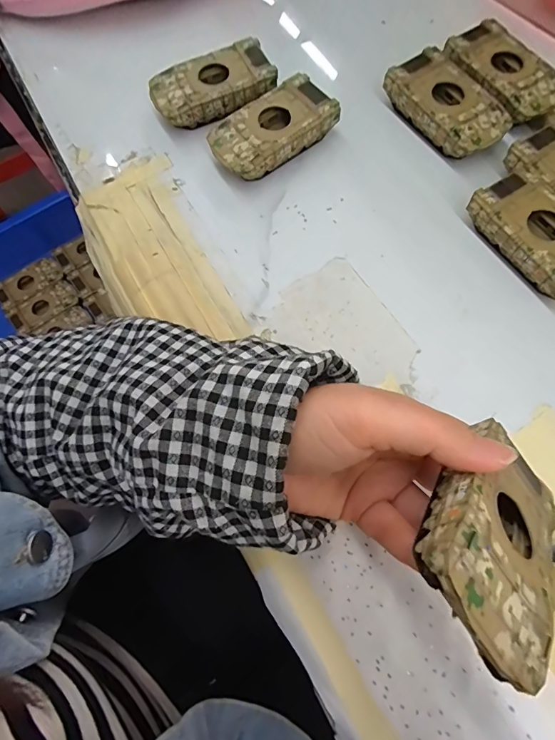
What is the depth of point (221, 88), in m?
0.33
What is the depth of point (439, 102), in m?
0.32
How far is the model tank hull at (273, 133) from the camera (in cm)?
32.6
